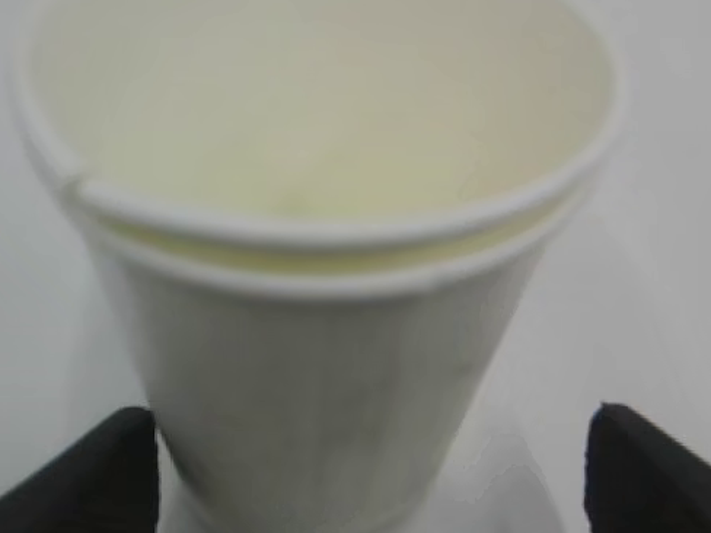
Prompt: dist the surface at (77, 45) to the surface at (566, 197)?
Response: 15.0 centimeters.

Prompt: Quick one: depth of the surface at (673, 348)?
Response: 17.7 centimeters.

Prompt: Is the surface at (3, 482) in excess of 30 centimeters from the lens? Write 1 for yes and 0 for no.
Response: 0

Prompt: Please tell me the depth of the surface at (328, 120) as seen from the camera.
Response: 13.5 centimeters.

